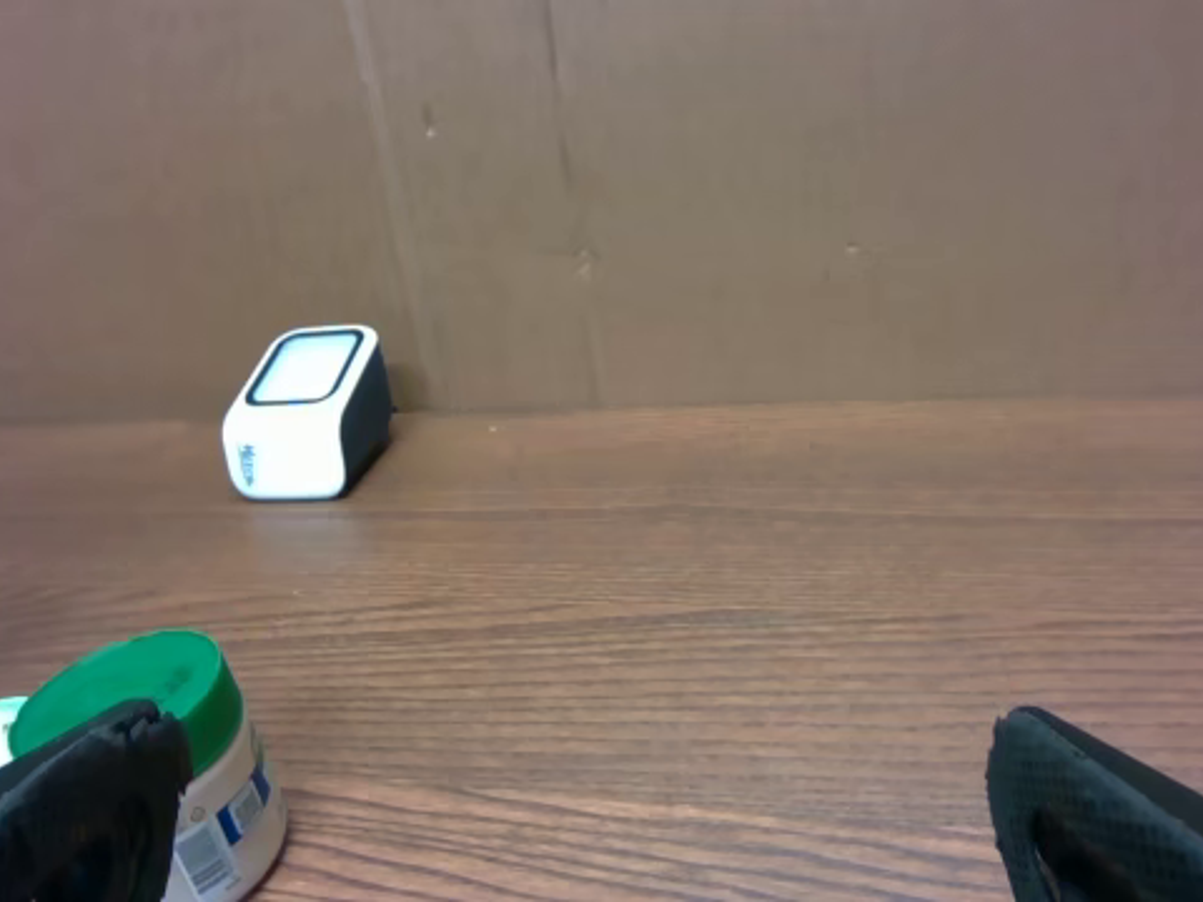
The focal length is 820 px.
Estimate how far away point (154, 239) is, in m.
0.685
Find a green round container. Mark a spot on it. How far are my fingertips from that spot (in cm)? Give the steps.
Where the fingertips would meet: pixel (600, 746), depth ≈ 9.5 cm
Green round container: pixel (166, 665), depth ≈ 27.7 cm
Forward = object depth − fingertip depth = 27.7 − 9.5 = 18.2 cm
Right of the fingertips ≈ -14.9 cm
Down from the fingertips ≈ 4.0 cm
Distance = √(forward² + right² + down²) = √(18.2² + (-14.9)² + 4.0²) = 23.9 cm
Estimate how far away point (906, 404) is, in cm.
59.4
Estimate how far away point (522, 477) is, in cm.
56.2
